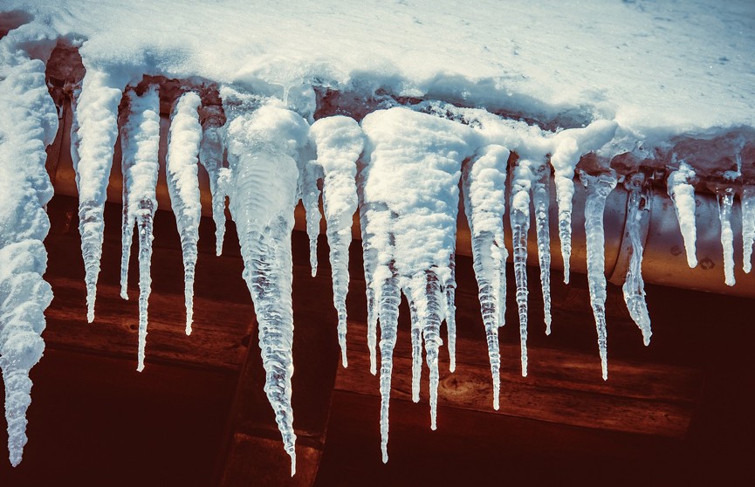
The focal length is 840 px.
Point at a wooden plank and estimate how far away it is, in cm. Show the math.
Pixel: (547, 388)
Edges: (340, 370), (691, 401)
Size in the image = sqrt((691 - 340)^2 + (401 - 370)^2) = 352 px
Real size ≈ 62.0 cm
Depth = focal length * real size / size in the image = 840 * 62.0 / 352 = 148.0 cm
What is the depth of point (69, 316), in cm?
146.6
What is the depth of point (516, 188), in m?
0.987
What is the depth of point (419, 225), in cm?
93.8
